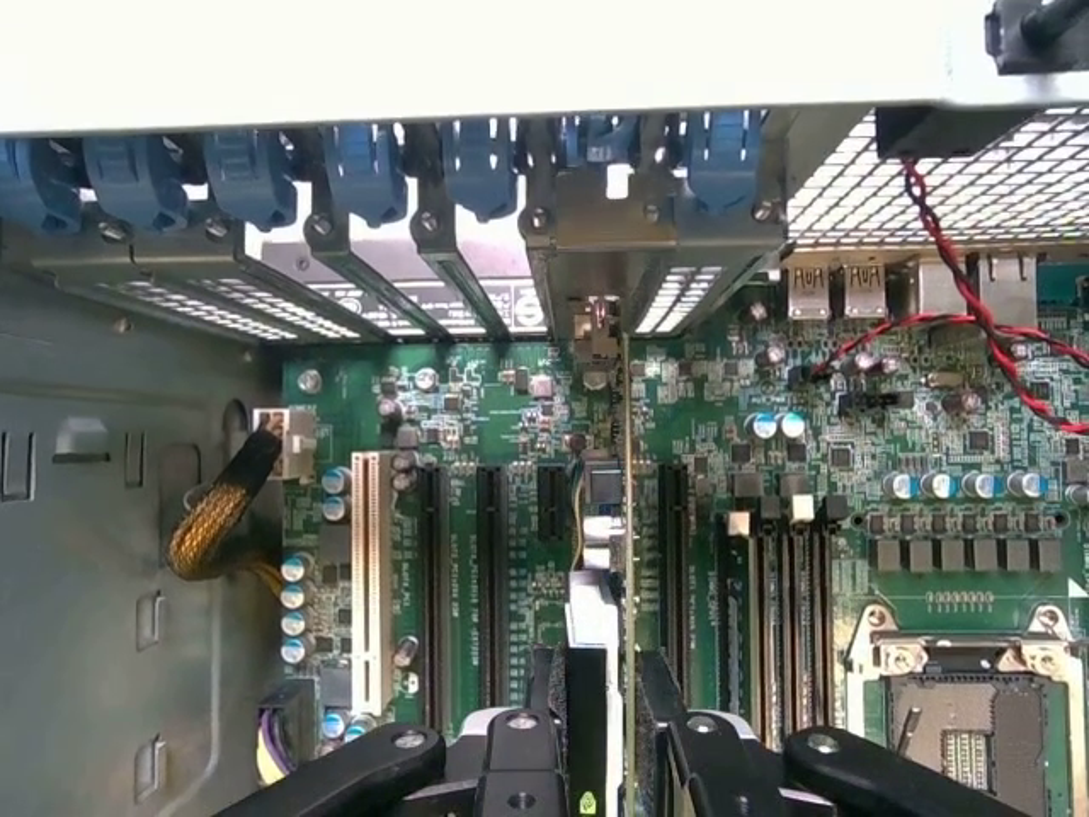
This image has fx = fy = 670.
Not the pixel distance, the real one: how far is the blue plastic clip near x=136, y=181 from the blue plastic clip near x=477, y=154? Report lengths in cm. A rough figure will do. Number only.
6
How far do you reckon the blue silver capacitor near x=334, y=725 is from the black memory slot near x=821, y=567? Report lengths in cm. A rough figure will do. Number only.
17
